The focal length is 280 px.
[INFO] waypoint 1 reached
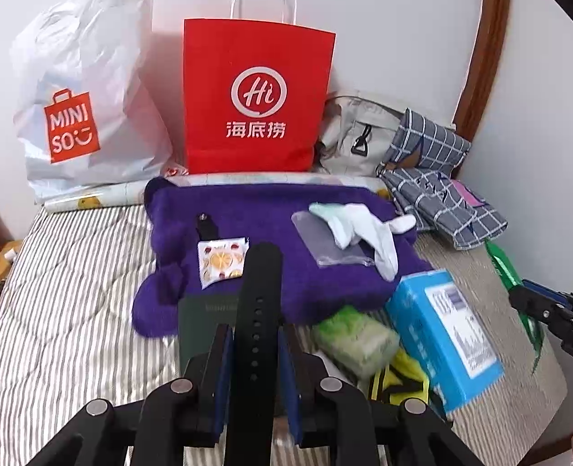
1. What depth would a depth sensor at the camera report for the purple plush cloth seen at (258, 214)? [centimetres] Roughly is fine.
40 cm
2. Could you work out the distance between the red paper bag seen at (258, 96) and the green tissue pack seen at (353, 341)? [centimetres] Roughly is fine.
36 cm
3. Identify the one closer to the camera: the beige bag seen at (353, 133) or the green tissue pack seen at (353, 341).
The green tissue pack
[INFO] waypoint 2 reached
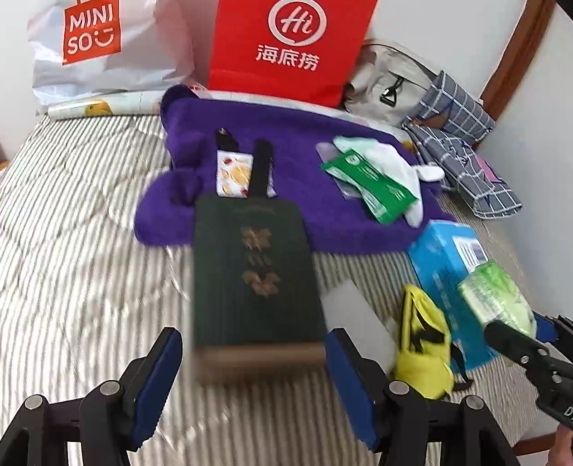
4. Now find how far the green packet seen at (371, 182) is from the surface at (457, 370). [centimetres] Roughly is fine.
22 cm
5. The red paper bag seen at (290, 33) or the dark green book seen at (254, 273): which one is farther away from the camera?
The red paper bag
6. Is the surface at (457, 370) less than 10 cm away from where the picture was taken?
No
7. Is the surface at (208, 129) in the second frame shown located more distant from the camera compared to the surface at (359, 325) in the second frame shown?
Yes
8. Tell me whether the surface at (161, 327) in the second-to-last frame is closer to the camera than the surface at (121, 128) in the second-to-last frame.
Yes
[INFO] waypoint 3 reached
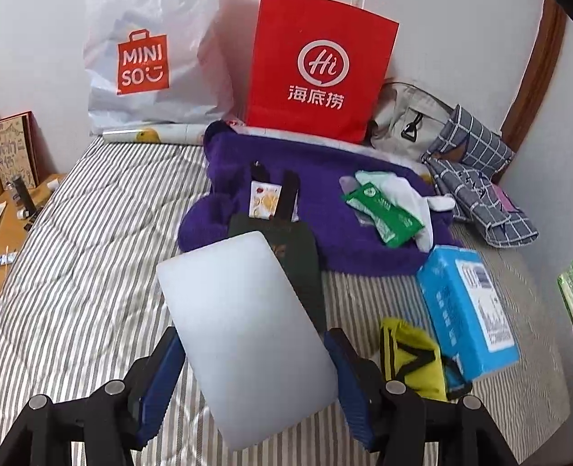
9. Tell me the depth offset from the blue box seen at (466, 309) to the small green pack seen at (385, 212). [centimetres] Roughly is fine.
11 cm
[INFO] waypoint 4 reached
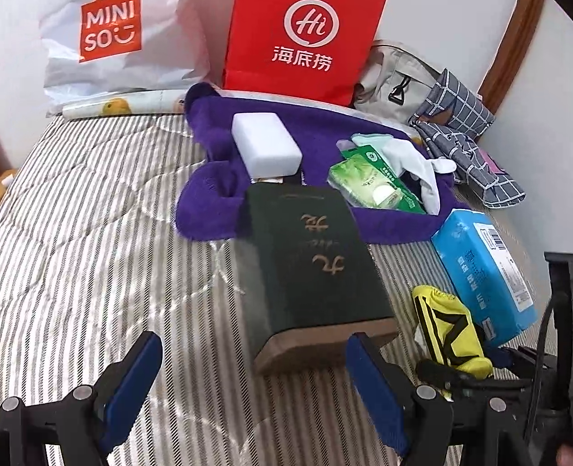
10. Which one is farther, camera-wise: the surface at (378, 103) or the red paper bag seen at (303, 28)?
The surface at (378, 103)
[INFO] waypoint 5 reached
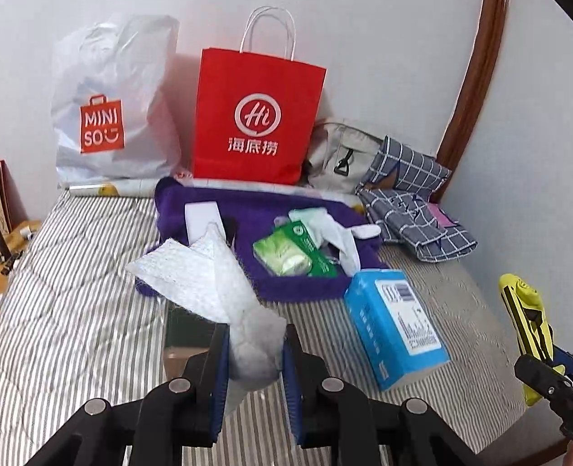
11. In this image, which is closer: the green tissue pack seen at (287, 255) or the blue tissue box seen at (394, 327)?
The blue tissue box
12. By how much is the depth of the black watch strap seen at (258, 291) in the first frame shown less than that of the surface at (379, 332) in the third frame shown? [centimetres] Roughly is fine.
13 cm
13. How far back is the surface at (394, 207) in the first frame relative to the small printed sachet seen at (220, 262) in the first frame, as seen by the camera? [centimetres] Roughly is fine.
16 cm
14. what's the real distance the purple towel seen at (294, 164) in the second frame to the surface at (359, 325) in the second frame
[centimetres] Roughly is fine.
21 cm
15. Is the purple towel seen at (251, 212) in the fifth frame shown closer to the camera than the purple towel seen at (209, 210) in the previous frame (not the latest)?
No
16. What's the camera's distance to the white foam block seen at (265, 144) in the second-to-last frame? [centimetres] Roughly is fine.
26 cm
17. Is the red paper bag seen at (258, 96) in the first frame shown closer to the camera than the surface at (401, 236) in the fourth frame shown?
No
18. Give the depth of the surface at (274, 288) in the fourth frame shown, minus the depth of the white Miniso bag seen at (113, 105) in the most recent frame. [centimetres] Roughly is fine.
-21 cm
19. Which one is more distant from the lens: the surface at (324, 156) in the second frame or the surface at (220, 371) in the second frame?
The surface at (324, 156) in the second frame
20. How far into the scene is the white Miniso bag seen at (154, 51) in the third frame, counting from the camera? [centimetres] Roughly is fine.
31 cm
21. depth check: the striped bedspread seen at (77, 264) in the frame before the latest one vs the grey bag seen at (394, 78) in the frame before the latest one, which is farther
The grey bag
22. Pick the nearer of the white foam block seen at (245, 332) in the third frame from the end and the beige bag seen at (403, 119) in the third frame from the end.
The white foam block
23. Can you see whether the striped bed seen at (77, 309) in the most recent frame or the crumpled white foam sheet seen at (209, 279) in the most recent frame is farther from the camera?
The striped bed
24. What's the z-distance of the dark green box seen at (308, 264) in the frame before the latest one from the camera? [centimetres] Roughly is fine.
16 cm
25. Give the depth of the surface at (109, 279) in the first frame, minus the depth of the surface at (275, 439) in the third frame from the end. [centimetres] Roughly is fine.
10 cm
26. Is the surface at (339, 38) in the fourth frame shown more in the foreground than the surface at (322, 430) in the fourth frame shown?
No
